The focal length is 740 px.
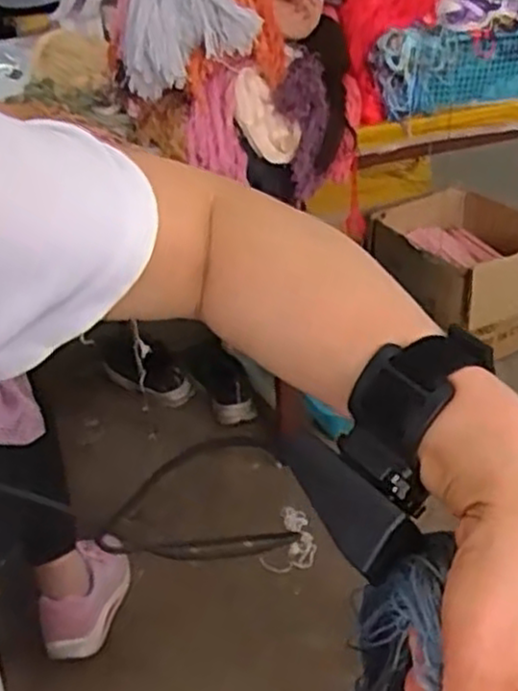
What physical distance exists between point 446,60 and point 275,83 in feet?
0.928

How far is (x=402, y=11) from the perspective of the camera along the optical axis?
110.5 cm

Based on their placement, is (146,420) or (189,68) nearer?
(189,68)

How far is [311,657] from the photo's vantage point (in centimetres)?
112.7

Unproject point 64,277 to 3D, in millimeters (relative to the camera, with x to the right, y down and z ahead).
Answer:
(-76, -26, 293)

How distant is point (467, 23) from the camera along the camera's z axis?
42.53 inches

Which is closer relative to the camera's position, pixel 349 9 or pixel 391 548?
pixel 391 548

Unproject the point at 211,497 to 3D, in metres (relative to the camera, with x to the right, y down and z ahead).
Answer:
(-0.092, 0.298, 1.459)

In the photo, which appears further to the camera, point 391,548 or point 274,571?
point 274,571

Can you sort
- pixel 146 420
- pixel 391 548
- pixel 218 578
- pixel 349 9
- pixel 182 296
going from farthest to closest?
1. pixel 146 420
2. pixel 218 578
3. pixel 349 9
4. pixel 182 296
5. pixel 391 548

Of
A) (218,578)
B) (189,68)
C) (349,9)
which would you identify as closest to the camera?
(189,68)

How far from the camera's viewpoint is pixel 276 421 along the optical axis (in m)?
1.555

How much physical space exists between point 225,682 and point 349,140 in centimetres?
82.9

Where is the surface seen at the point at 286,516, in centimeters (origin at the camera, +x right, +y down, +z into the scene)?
(5.1, 30.9, 133.5)

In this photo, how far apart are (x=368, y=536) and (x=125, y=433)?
4.506ft

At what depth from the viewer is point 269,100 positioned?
3.339 feet

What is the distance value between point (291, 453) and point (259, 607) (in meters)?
0.970

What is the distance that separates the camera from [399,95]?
43.95 inches

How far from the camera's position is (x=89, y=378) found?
1715 mm

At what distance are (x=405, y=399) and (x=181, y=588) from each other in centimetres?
106.6

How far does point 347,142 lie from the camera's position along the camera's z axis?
1.059 metres

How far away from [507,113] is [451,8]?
0.598 feet

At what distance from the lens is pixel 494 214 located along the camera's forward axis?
5.591 ft
